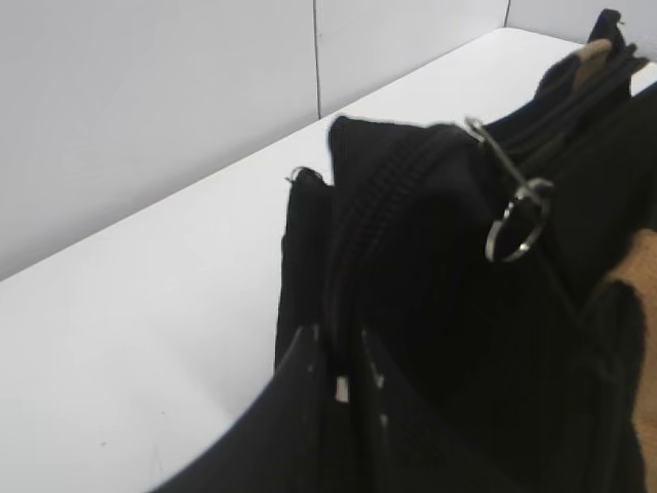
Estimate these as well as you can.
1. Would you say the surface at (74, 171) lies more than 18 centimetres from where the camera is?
yes
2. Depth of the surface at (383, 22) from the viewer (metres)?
0.599 metres
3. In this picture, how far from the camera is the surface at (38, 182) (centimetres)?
40.1 centimetres
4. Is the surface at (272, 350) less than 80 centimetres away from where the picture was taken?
yes
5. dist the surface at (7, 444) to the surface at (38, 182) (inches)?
7.9 inches
